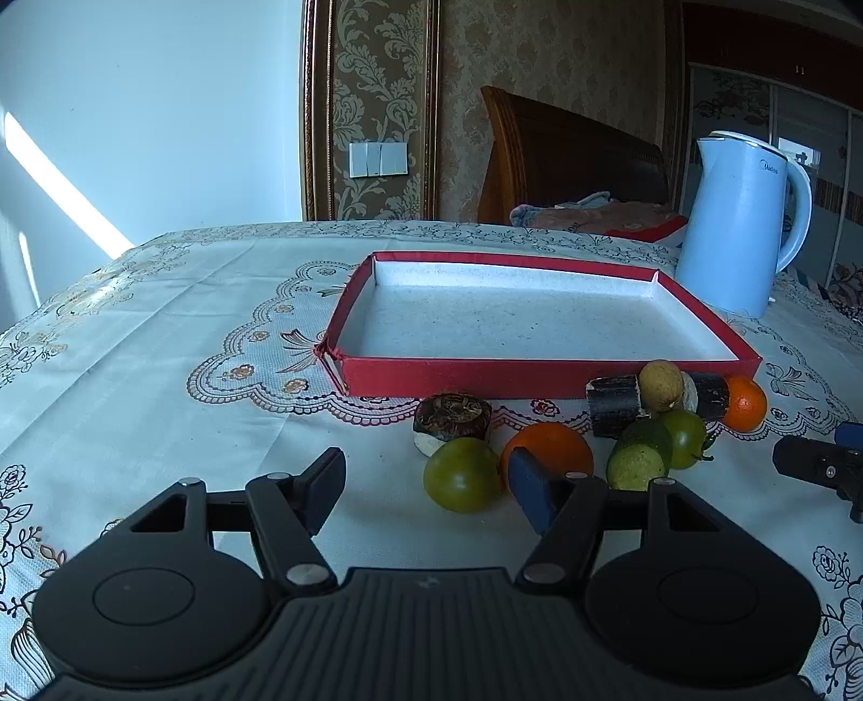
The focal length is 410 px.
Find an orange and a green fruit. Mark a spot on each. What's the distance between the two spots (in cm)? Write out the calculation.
Orange: at (747, 400), depth ≈ 20.5 cm
Green fruit: at (459, 478), depth ≈ 16.4 cm
Offset in the image plane ≈ 20.1 cm
Depth offset = 20.5 - 16.4 = 4.1 cm
Straight-line distance = sqrt(offset in the image plane^2 + depth offset^2) = sqrt(20.1^2 + 4.1^2) = 20.5 cm
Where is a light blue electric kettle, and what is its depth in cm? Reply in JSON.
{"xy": [732, 256], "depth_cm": 39.0}
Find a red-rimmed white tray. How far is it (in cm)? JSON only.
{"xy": [420, 322], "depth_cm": 33.5}
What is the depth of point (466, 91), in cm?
108.3
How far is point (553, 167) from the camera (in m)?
1.318
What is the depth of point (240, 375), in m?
0.260
